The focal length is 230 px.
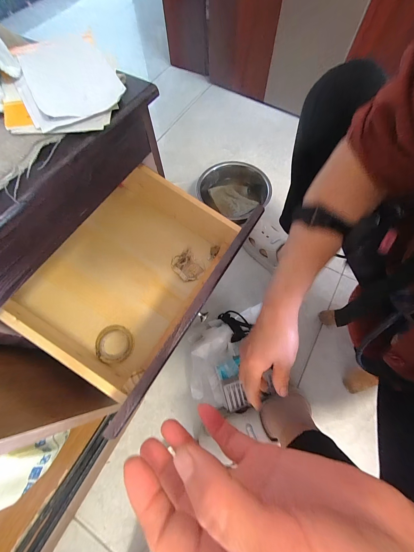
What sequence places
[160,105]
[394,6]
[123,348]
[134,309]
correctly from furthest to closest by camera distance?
[160,105], [394,6], [134,309], [123,348]

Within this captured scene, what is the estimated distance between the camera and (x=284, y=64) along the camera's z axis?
90.3 centimetres

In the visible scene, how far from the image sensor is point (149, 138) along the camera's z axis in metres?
0.350

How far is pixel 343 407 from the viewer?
532 millimetres

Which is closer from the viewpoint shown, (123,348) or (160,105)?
(123,348)

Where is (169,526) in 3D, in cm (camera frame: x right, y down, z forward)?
(-1.8, 12.1, 11.1)

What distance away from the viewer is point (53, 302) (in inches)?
16.03

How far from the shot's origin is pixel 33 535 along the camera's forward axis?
381mm

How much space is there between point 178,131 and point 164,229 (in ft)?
1.831

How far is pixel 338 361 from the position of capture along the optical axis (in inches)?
22.58

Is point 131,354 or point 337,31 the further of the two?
point 337,31

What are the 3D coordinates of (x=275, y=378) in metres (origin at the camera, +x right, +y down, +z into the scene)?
(0.084, 0.127, 0.285)

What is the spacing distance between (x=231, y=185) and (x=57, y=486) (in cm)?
81.4

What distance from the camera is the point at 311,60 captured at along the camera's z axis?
3.017ft

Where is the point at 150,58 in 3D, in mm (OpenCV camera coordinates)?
(-247, -947, 1004)

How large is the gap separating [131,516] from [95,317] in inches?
16.13

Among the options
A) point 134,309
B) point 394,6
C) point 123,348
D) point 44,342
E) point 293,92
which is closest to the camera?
point 44,342

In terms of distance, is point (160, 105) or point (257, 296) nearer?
point (257, 296)

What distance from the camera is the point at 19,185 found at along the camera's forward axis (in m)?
0.235

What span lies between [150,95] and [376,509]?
418 mm

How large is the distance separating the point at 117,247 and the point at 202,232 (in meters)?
0.173

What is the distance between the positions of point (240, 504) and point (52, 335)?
40.8 centimetres

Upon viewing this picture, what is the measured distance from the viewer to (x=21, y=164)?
24.5cm
